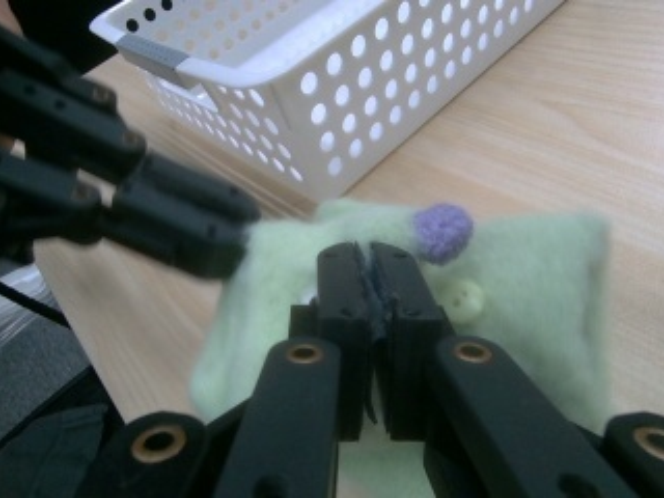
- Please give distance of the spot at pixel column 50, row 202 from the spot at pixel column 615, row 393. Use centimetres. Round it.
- 18 centimetres
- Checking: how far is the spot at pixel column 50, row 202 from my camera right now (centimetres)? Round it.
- 12 centimetres
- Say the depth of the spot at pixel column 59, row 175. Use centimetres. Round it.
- 13 centimetres
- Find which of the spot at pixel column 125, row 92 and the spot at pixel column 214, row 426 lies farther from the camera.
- the spot at pixel column 125, row 92
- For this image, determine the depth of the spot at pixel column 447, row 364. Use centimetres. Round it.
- 7 centimetres
